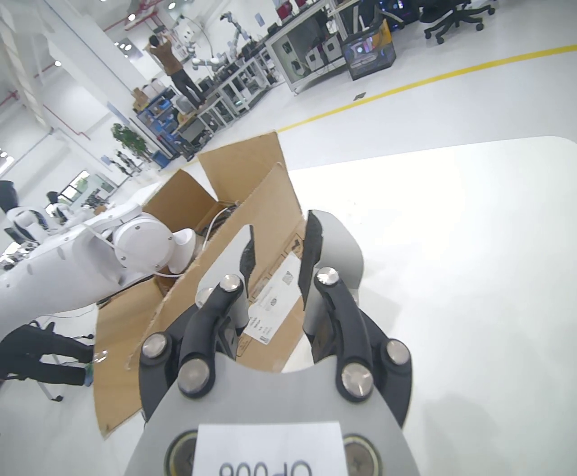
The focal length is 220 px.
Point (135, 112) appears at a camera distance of 16.6 feet.
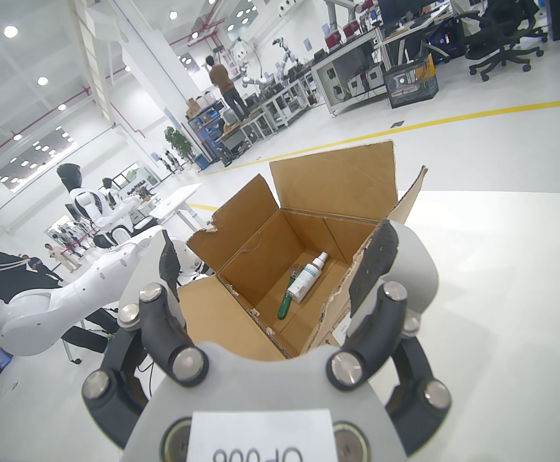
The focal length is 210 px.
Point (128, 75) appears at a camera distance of 18.1 feet.
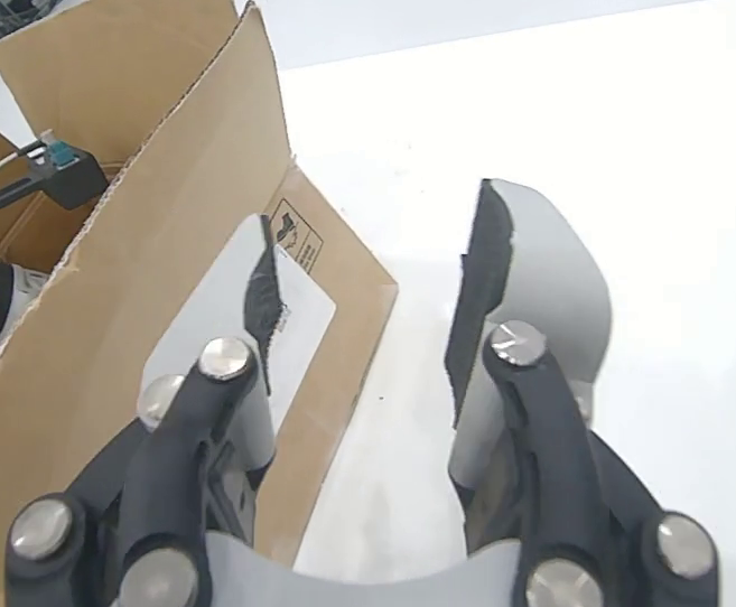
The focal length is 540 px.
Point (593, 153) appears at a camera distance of 1.3 feet.
